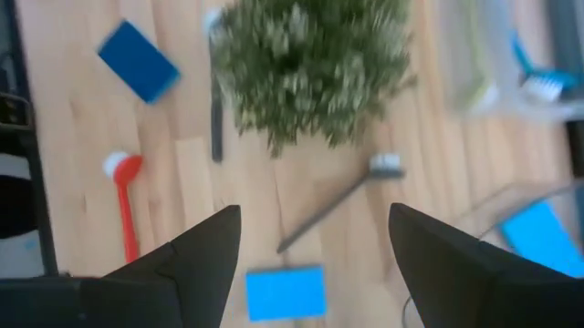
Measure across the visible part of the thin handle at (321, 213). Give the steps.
True size ≈ 15.9 cm
Edge pixels: (277, 250), (368, 176)
Size in pixels = √((368 - 277)² + (250 - 176)²) = 117 px
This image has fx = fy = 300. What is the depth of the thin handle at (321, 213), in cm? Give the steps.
Depth = focal length × true size / size in pixels = 300 × 15.9 / 117 = 40.8 cm
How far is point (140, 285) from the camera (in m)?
0.04
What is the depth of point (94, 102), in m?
0.42
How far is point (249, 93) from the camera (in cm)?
23.3
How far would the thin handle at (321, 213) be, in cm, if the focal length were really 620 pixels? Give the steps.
Depth = focal length × true size / size in pixels = 620 × 15.9 / 117 = 84.3 cm
